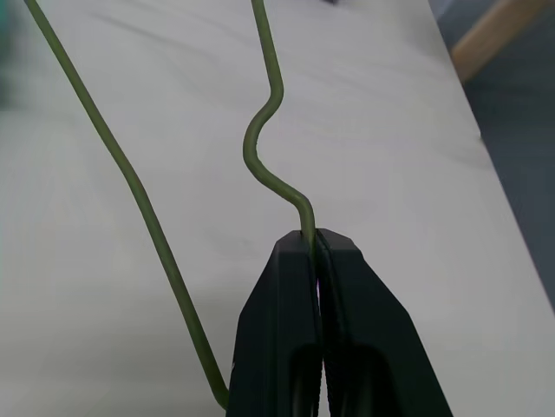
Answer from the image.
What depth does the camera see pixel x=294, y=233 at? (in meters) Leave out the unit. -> 0.09
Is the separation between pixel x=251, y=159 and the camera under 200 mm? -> yes
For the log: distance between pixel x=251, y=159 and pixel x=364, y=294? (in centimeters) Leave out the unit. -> 5
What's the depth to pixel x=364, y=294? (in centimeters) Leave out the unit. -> 7
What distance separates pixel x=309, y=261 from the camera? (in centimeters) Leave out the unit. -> 8
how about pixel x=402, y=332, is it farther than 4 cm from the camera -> yes
